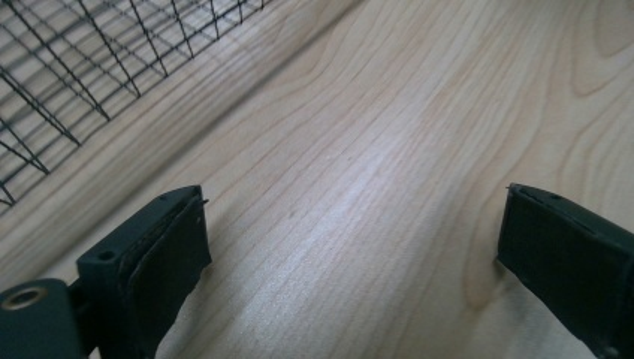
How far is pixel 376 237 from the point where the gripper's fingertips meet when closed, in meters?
0.018

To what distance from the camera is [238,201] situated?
0.347 ft

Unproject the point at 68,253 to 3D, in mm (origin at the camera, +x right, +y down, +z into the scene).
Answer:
(-76, 23, 99)

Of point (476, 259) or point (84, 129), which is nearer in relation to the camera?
point (476, 259)

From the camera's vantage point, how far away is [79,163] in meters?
0.114

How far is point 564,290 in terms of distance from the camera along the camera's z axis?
6.8 cm

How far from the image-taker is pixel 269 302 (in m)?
0.091

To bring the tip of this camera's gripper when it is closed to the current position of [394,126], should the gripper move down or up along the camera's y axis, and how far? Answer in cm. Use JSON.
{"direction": "up", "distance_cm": 2.6}

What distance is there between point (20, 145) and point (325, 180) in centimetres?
11.4

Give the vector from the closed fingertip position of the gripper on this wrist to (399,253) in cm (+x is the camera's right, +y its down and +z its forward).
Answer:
(1.5, 1.6, -1.4)

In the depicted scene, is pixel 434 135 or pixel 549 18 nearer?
pixel 434 135

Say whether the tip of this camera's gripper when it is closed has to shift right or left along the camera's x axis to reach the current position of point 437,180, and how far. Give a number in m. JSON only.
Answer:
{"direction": "right", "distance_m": 0.031}

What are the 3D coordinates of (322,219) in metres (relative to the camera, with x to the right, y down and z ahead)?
(0.002, 0.013, 0.103)

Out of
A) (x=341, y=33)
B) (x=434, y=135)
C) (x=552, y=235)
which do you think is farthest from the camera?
(x=341, y=33)

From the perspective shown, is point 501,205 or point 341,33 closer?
point 501,205

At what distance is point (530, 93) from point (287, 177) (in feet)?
0.330

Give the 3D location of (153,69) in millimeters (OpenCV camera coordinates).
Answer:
(-67, -45, 134)

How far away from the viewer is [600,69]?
0.131m

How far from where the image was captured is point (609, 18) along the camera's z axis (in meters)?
0.144

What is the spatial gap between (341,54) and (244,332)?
4.34 inches

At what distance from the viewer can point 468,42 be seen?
13.9 cm

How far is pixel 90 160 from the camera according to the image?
0.374ft

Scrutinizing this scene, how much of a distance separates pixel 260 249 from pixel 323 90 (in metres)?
0.066

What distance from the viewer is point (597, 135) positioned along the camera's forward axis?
0.117 m

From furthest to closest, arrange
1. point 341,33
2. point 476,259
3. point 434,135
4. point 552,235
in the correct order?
point 341,33 → point 434,135 → point 476,259 → point 552,235

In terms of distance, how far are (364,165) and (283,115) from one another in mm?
36
